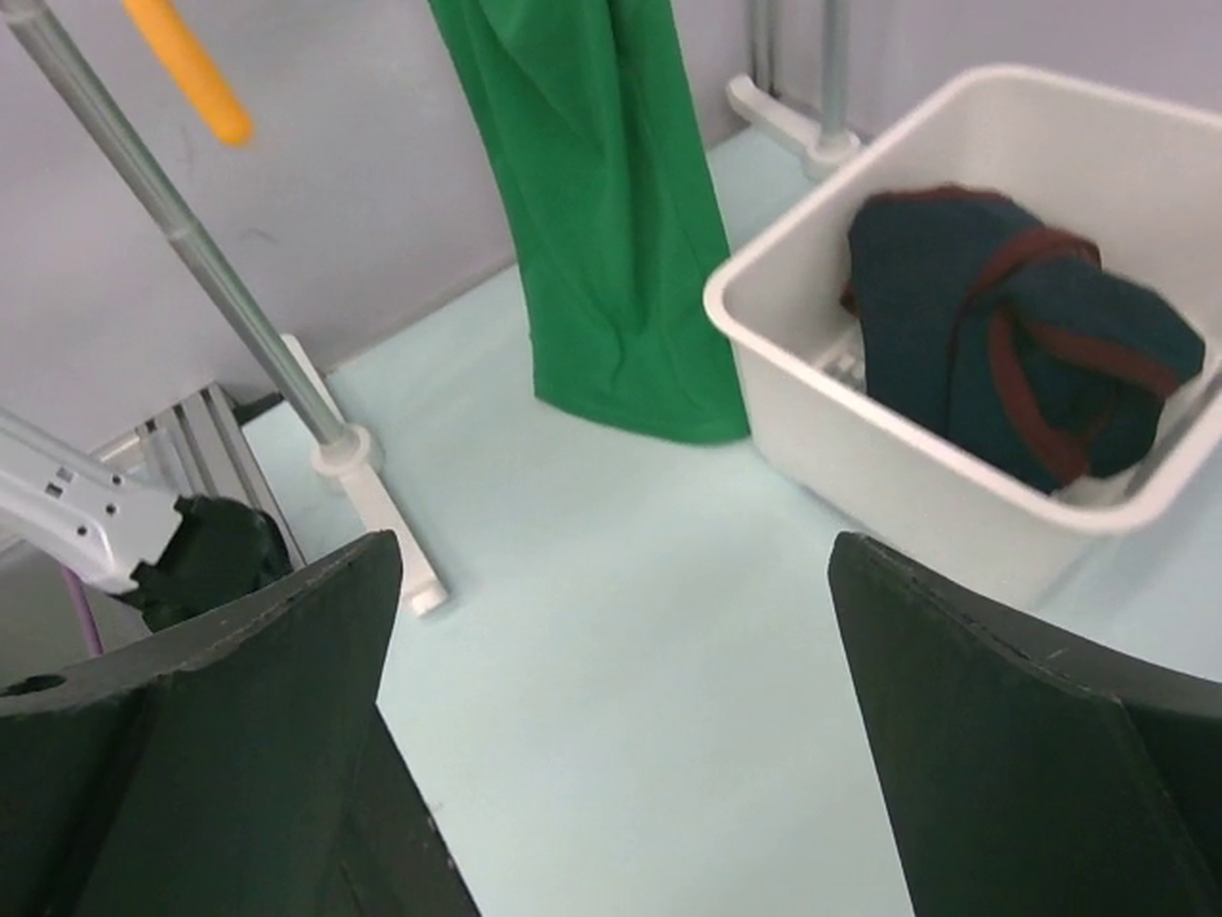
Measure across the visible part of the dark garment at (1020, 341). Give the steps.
Real size ≈ 22.8 cm
Edges: (850, 246), (1158, 419)
Apparent size = sqrt((1158 - 850)^2 + (419 - 246)^2) = 353 px
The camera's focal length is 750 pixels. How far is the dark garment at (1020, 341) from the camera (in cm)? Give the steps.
Depth = focal length * real size / apparent size = 750 * 22.8 / 353 = 48.4 cm
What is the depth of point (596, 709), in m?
0.51
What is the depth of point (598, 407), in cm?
65.5
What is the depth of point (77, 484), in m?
0.42
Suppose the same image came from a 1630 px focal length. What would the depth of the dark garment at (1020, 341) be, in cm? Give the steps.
Depth = focal length * real size / apparent size = 1630 * 22.8 / 353 = 105.3 cm
